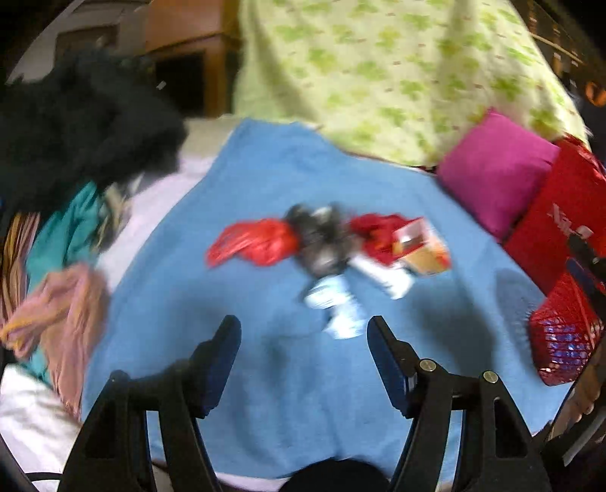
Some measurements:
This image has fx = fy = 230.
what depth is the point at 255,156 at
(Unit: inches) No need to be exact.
roughly 21in

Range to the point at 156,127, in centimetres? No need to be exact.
roughly 34cm

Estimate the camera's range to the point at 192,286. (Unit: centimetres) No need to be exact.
roughly 27cm

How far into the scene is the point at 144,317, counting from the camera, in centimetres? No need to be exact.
roughly 23cm

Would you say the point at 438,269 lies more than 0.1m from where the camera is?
yes

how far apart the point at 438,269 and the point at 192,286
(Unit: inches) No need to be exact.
roughly 13in

